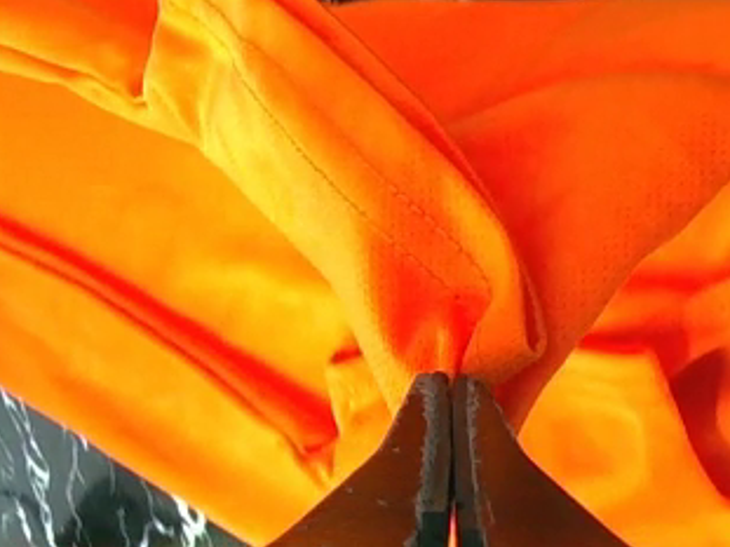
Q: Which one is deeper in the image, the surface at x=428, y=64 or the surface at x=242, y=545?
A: surface at x=242, y=545
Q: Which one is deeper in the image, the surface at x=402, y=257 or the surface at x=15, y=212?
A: surface at x=15, y=212
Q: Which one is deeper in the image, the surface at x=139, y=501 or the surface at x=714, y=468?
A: surface at x=139, y=501
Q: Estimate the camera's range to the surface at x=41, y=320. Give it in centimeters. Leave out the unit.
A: 50.1
